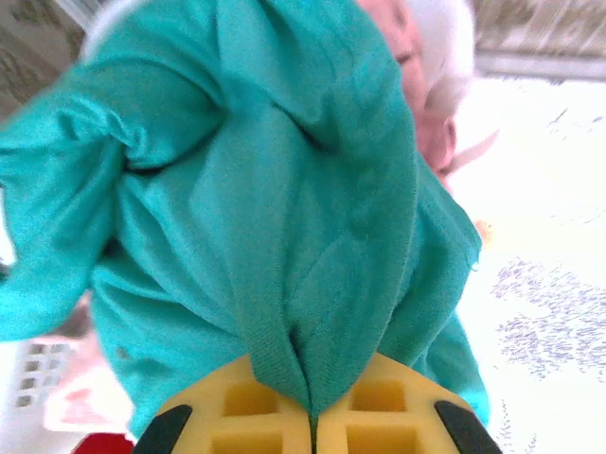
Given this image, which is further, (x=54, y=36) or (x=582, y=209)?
(x=54, y=36)

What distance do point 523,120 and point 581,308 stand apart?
0.15 meters

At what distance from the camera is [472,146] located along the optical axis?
0.19 metres

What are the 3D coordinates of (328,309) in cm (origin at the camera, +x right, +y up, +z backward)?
(0.5, -1.9, -8.6)

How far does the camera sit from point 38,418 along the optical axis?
0.770 ft

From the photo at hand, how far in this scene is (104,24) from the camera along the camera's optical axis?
278 millimetres

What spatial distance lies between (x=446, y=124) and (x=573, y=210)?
0.17 metres

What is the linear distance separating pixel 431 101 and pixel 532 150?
14.4cm

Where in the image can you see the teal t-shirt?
(284, 189)

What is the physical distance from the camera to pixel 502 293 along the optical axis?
277mm

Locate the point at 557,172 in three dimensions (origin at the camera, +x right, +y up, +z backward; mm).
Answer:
(199, 44, -290)

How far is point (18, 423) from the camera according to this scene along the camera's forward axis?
0.754ft

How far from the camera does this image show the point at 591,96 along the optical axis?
11.76 inches

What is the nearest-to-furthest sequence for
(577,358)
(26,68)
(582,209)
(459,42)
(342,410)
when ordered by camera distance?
(342,410), (459,42), (577,358), (582,209), (26,68)

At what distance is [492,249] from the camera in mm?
286

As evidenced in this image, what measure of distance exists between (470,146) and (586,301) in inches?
6.68

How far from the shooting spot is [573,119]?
297 millimetres

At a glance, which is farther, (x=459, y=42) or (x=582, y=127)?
(x=582, y=127)
